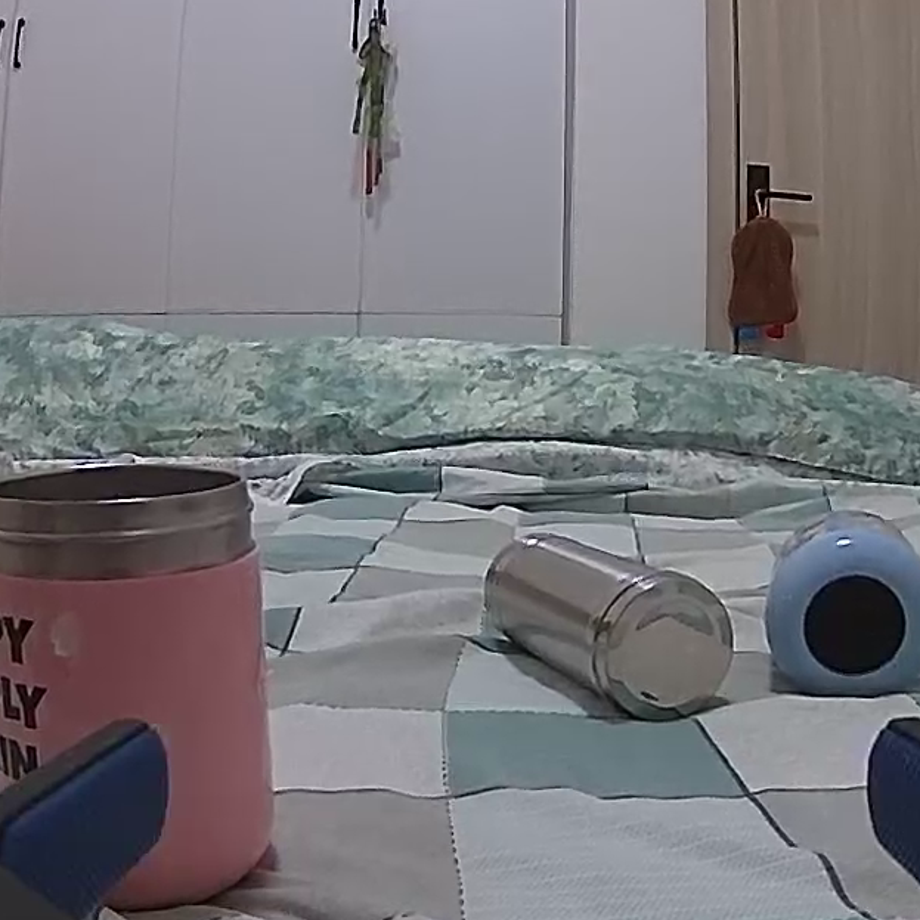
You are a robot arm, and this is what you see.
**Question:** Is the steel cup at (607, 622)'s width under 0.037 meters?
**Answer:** nope

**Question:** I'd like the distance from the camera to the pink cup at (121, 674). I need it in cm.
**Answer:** That's 24.9 centimeters.

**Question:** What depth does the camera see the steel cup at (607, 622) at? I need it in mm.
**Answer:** About 449 millimeters from the camera.

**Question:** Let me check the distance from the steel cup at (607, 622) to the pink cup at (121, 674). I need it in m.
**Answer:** Estimated: 0.239 meters.

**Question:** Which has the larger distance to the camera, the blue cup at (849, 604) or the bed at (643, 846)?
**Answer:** The blue cup lies farther out.

